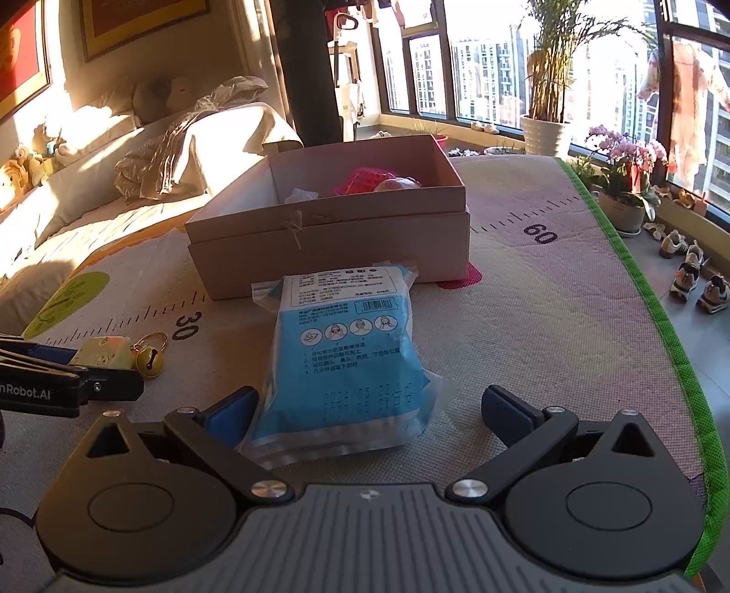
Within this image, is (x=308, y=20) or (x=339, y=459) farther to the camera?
(x=308, y=20)

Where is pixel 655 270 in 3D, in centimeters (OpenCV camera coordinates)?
(121.1, -16.4, 105.8)

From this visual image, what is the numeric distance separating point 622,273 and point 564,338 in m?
0.090

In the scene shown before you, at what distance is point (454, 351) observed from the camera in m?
0.181

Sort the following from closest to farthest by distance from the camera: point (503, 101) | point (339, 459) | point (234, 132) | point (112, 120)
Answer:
1. point (339, 459)
2. point (234, 132)
3. point (112, 120)
4. point (503, 101)

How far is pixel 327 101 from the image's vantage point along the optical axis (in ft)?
4.220

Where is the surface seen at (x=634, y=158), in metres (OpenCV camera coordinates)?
(1.167, -0.668, 1.048)

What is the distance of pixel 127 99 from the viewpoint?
1050 mm

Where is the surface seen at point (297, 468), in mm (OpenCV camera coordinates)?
(-32, 70, 136)

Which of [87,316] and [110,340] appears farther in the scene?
[87,316]

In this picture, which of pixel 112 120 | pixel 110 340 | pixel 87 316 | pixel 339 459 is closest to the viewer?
pixel 339 459

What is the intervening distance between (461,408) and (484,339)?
0.161 feet

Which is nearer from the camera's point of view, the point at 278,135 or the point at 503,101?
the point at 278,135

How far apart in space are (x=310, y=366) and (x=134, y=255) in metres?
0.382

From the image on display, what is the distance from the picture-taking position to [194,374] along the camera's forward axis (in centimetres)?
19.1

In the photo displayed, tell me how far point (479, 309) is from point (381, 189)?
0.377ft

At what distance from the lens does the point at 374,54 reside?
3230 millimetres

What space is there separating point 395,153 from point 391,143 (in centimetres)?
1.3

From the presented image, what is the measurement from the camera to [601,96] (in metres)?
1.359

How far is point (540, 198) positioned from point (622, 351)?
214 mm

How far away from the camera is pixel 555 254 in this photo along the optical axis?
239 millimetres

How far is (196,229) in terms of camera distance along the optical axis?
215 millimetres

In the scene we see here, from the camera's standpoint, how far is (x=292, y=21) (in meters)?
0.992
